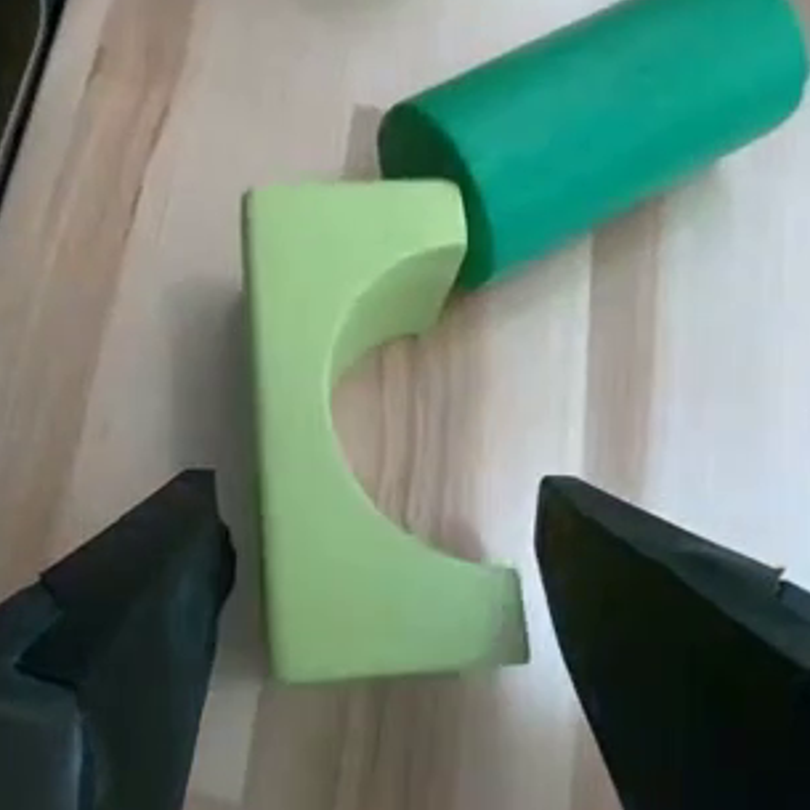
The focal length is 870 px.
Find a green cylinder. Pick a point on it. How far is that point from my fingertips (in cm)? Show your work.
Where the fingertips would meet: pixel (384, 510), depth ≈ 10.9 cm
Green cylinder: pixel (564, 131), depth ≈ 12.0 cm
Forward = object depth − fingertip depth = 12.0 − 10.9 = 1.1 cm
Right of the fingertips ≈ 2.6 cm
Down from the fingertips ≈ -5.1 cm
Total distance = √(forward² + right² + down²) = √(1.1² + 2.6² + (-5.1)²) = 5.8 cm
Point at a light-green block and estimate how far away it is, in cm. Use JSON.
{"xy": [386, 606], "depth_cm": 9.7}
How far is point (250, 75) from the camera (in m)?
0.152
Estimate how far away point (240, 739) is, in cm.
11.6
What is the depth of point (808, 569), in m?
0.128
